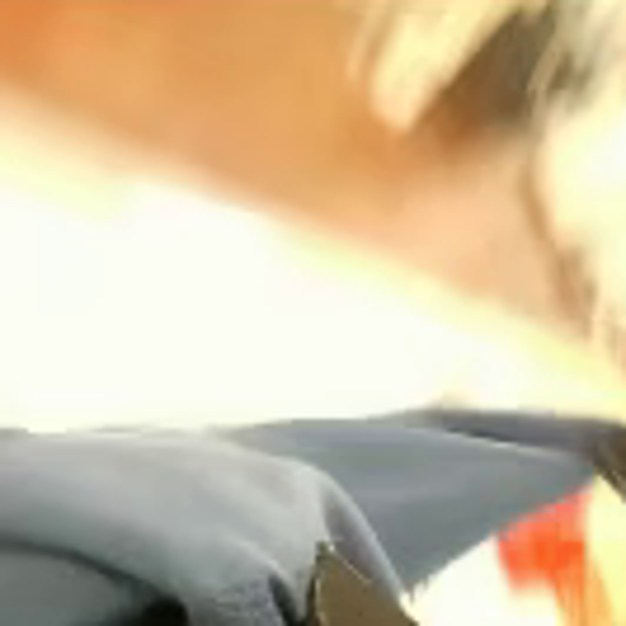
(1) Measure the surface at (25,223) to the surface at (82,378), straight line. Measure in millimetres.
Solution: Around 109 millimetres, point to point.
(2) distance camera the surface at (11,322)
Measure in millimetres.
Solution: It's roughly 702 millimetres from the lens.
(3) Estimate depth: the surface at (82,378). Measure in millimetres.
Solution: Close to 725 millimetres.
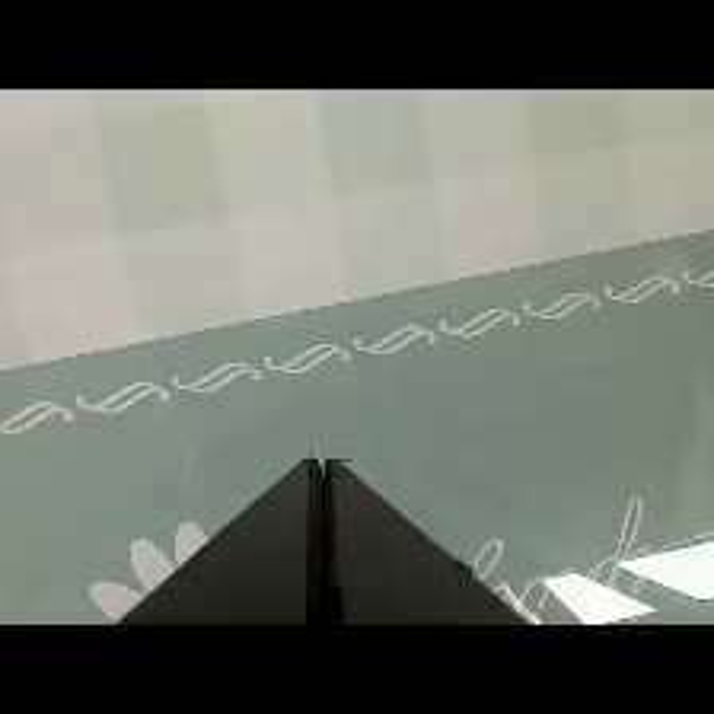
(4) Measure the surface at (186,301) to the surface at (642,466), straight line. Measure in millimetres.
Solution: Around 204 millimetres, point to point.
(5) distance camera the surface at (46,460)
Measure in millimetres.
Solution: It's roughly 280 millimetres from the lens.
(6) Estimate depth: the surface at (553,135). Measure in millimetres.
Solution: Close to 295 millimetres.
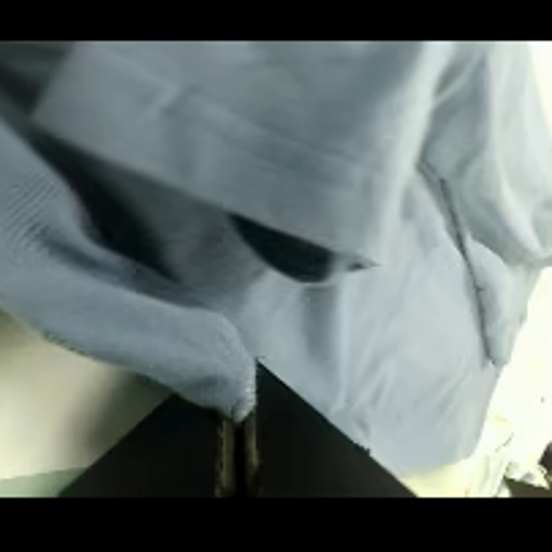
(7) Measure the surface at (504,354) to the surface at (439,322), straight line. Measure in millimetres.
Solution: Around 167 millimetres, point to point.
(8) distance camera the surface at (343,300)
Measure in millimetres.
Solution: It's roughly 298 millimetres from the lens.
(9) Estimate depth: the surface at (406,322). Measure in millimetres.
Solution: Close to 386 millimetres.
